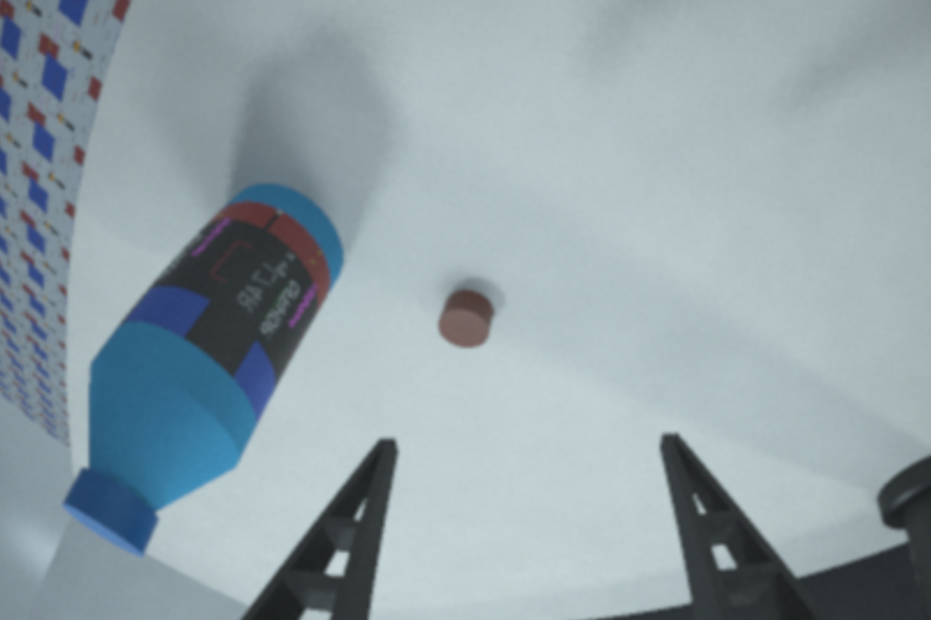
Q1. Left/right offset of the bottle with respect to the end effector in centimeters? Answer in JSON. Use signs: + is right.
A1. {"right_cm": -9.4}

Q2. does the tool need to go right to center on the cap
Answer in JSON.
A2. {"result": false}

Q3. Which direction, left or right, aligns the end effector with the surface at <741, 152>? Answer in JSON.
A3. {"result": "right"}

